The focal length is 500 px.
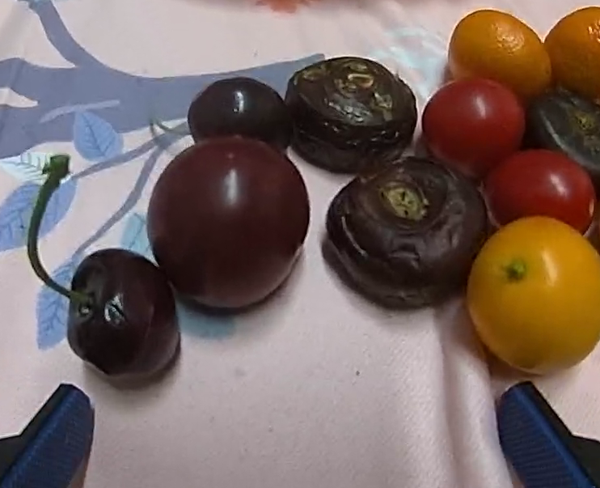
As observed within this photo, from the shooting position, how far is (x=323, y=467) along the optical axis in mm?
105

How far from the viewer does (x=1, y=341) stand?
11.8 cm

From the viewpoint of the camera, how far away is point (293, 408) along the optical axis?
0.112 meters

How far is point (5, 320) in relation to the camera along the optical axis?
12.1 centimetres

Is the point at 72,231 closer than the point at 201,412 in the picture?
No

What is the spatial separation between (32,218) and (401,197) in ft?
0.357

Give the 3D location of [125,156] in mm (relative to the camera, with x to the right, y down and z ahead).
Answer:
(-56, -28, 153)

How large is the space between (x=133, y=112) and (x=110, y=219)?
4.6 centimetres

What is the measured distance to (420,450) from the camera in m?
0.106

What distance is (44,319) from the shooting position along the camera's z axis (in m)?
0.122

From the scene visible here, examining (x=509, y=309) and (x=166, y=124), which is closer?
(x=509, y=309)

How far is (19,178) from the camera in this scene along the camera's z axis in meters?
0.144

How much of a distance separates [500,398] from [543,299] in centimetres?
3.0

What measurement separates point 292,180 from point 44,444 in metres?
0.080

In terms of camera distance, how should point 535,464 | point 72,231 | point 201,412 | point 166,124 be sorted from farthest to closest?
point 166,124 > point 72,231 > point 201,412 > point 535,464

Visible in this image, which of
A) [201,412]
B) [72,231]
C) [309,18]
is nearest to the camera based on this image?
[201,412]

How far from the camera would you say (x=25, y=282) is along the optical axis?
12.7 cm

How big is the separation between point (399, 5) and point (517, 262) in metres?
0.154

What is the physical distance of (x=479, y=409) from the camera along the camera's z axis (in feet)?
0.362

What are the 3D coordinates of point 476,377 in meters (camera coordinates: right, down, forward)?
(0.044, 0.033, 0.115)

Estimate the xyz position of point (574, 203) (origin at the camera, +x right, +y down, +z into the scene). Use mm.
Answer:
(72, -11, 116)

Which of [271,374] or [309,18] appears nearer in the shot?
[271,374]
